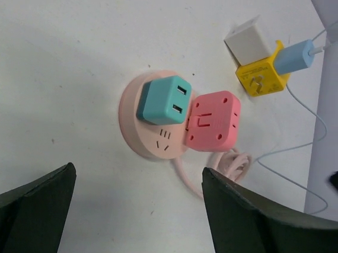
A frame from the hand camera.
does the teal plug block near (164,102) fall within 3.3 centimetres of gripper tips no
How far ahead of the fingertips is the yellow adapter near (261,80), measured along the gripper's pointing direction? It's 23.7 centimetres.
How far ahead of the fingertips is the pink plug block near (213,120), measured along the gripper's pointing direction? It's 9.8 centimetres.
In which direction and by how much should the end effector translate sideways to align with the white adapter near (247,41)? Roughly 15.4 centimetres to the right for the white adapter near (247,41).
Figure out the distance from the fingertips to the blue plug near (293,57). My estimate: 31.3 centimetres.
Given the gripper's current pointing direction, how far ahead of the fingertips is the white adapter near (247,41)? Around 26.1 centimetres forward.
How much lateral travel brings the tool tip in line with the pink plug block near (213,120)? Looks like 7.5 centimetres to the right.
